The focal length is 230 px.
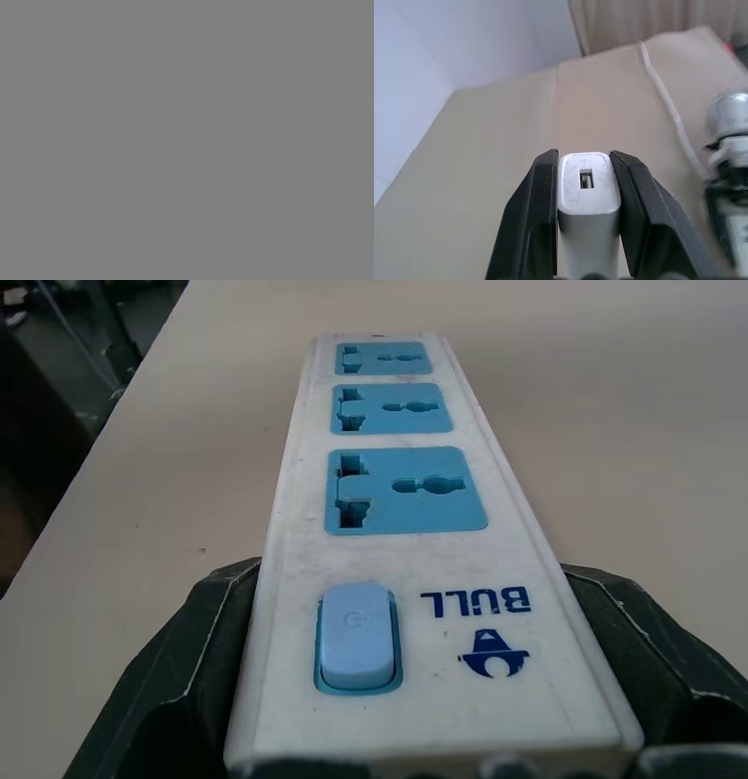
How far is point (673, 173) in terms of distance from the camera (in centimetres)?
33.4

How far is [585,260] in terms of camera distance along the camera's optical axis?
83 mm

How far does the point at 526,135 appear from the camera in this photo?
50.5 centimetres

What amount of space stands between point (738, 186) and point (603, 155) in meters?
0.23

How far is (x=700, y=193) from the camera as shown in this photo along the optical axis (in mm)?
303

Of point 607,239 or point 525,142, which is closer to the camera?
point 607,239

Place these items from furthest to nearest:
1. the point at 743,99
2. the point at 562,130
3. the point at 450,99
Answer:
1. the point at 450,99
2. the point at 562,130
3. the point at 743,99

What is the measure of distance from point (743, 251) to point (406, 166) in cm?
67.1

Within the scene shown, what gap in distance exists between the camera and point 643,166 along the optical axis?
3.06 inches

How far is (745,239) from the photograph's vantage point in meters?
0.22

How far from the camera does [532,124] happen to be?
1.722 ft

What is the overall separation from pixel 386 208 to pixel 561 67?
55.7 cm

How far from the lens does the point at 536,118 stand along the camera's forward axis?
1.768ft

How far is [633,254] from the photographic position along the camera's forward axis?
6.7 centimetres

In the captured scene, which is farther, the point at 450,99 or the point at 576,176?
the point at 450,99

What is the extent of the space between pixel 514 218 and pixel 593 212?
0.02 metres

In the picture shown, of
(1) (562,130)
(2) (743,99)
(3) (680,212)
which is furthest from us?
(1) (562,130)

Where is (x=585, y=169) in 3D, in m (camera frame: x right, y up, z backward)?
(0.009, -0.010, -0.085)

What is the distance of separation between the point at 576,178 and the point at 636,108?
406mm

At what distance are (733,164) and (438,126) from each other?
0.69 meters

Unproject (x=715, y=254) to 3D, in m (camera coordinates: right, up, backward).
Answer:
(0.173, -0.127, -0.254)

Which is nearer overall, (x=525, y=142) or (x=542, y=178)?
(x=542, y=178)

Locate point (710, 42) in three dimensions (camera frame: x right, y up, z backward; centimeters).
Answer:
(34.8, 22.9, -53.0)
